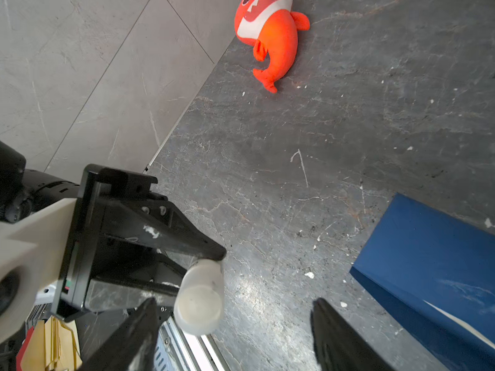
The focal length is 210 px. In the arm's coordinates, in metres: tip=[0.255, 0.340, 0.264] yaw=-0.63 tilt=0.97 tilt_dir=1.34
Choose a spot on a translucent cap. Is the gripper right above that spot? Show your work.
Translucent cap: pixel (200, 296)
Where the gripper would land: (322, 287)
Offset right in the picture ≈ -0.022 m
Offset up in the picture ≈ 0.003 m
Picture right, in the arm's axes = (cos(yaw), sin(yaw)) = (cos(-0.63), sin(-0.63)) = (0.808, -0.589)
Picture up, in the arm's axes = (-sin(yaw), cos(yaw)) = (0.589, 0.808)
Move = offset right × picture right + offset up × picture up = -0.022 × (0.808, -0.589) + 0.003 × (0.589, 0.808) = (-0.016, 0.015) m
New position = tip + move = (0.255, 0.340) + (-0.016, 0.015) = (0.239, 0.355) m
Distance to move = √((-0.016)² + 0.015²) = 0.022 m
Lined up (within 0.02 m)? 0.022 ≥ 0.02, so no
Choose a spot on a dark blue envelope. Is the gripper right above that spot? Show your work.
Dark blue envelope: pixel (452, 265)
Where the gripper would land: (322, 287)
Offset right in the picture ≈ 0.143 m
Offset up in the picture ≈ 0.023 m
Picture right, in the arm's axes = (cos(yaw), sin(yaw)) = (cos(-0.63), sin(-0.63)) = (0.808, -0.589)
Picture up, in the arm's axes = (-sin(yaw), cos(yaw)) = (0.589, 0.808)
Move = offset right × picture right + offset up × picture up = 0.143 × (0.808, -0.589) + 0.023 × (0.589, 0.808) = (0.129, -0.066) m
New position = tip + move = (0.255, 0.340) + (0.129, -0.066) = (0.384, 0.274) m
Distance to move = √(0.129² + (-0.066)²) = 0.145 m
Lined up (within 0.02 m)? 0.145 ≥ 0.02, so no
